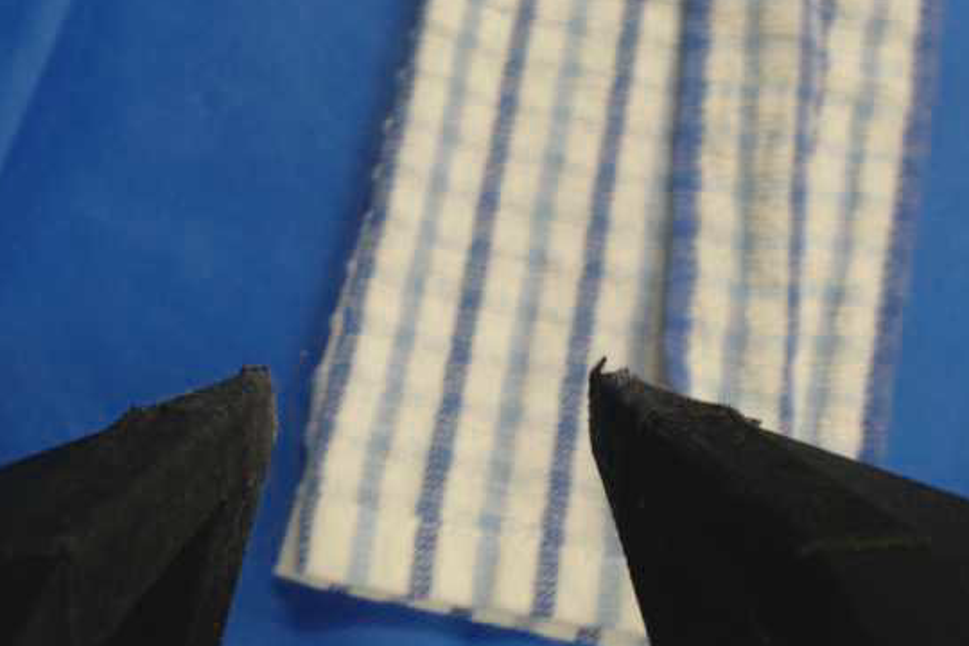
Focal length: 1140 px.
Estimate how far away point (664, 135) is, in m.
0.287
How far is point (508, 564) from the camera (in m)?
0.252
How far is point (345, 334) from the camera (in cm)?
26.3
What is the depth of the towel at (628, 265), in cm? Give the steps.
True size ≈ 12.7 cm
Opposite edges: (368, 213), (887, 317)
Apparent size = √((887 - 368)² + (317 - 213)²) = 529 px
Distance from the camera = focal length × true size / apparent size = 1140 × 12.7 / 529 = 27.4 cm
